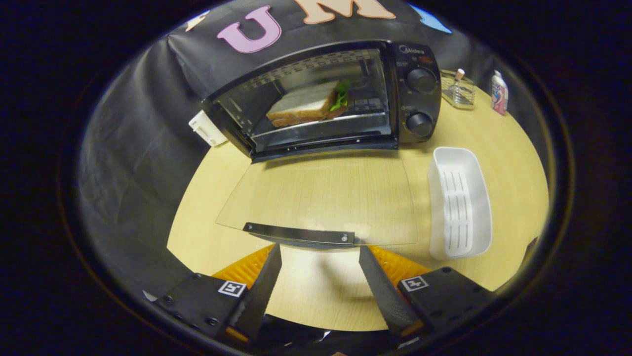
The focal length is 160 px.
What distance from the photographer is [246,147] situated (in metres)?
0.288

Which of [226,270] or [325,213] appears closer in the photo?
[226,270]

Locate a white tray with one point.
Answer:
[460, 202]

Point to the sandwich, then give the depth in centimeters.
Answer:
(303,105), 21.2 centimeters

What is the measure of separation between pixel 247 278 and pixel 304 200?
18.1 centimetres

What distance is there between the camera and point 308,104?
0.691 ft

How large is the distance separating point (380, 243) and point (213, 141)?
2.084 ft

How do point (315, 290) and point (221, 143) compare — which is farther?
point (221, 143)

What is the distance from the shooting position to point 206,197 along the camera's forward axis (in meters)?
0.381

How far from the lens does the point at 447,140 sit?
8.55 inches

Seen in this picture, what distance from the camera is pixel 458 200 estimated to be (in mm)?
159

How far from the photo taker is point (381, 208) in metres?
0.203

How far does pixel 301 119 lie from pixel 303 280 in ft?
0.868

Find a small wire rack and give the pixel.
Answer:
(458, 90)

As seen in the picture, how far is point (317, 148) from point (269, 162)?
5.14 inches

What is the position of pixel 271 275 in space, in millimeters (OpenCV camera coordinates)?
(-38, 82, 105)

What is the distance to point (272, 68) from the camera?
0.488 feet

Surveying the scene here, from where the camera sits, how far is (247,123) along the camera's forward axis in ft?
0.888

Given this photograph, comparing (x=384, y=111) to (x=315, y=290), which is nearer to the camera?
(x=315, y=290)

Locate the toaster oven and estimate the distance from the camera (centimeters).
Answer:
(326, 96), 20.8 centimeters

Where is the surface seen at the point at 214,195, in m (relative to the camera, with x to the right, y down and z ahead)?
(-0.285, 0.033, 0.369)

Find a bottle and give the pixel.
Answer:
[499,93]

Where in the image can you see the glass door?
(316,198)
